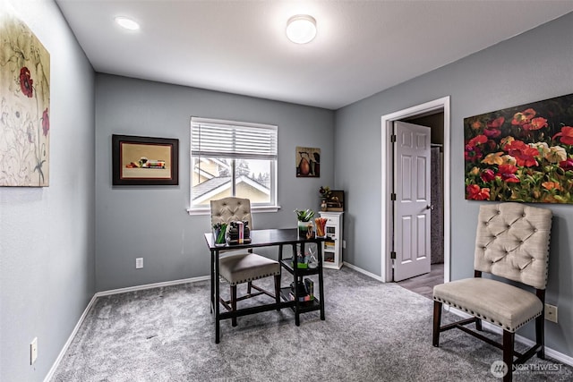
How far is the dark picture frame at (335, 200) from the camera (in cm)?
434.0
